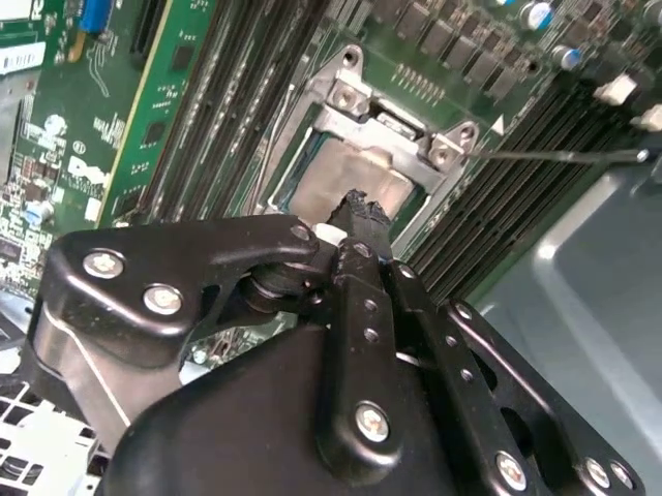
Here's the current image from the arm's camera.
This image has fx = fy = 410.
[request] How far into the scene is pixel column 603, row 42, counting from the camera? Roughly is fine. Don't use digits.
[reply] One hundred forty-nine millimetres
[request] So how far away from us is pixel column 447, row 457 in this picture? Roughly is fine. Don't use digits.
[reply] Seventy-one millimetres
[request] Report the point-to-point distance between pixel column 399, row 87 and pixel column 324, row 276. Roughly is fine. Don't use digits.
[reply] Eighty-nine millimetres
[request] From the camera, how far is pixel column 449, row 100? Roughly is fine. Don't use digits.
[reply] One hundred sixty-one millimetres
[request] Answer this for the image: pixel column 324, row 276 closer to the camera than pixel column 399, row 87?
[reply] Yep
[request] Check: pixel column 378, row 353 nearer than 40 millimetres to camera?
[reply] Nope
[request] What is the direct line distance between pixel column 447, row 457 and pixel column 585, row 116? Roughly is fine. Don't use digits.
[reply] One hundred forty-nine millimetres
